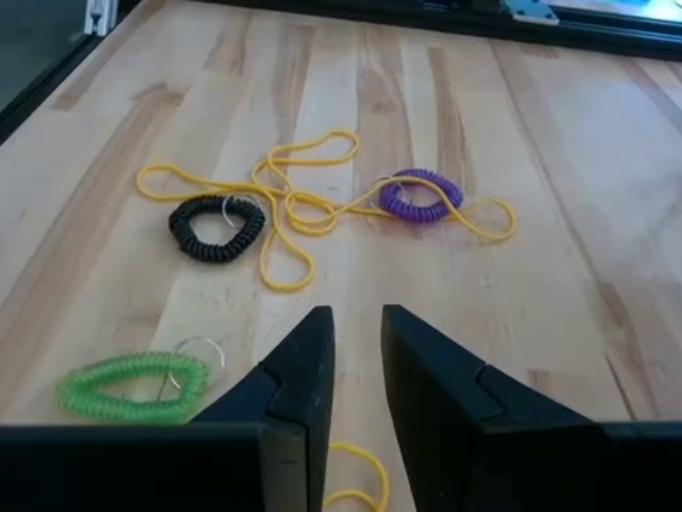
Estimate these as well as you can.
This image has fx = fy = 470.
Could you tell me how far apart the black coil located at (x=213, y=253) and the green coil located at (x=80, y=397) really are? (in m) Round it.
approximately 0.09 m
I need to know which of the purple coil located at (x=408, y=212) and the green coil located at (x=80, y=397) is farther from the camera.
the purple coil
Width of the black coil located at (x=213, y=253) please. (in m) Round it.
approximately 0.05 m
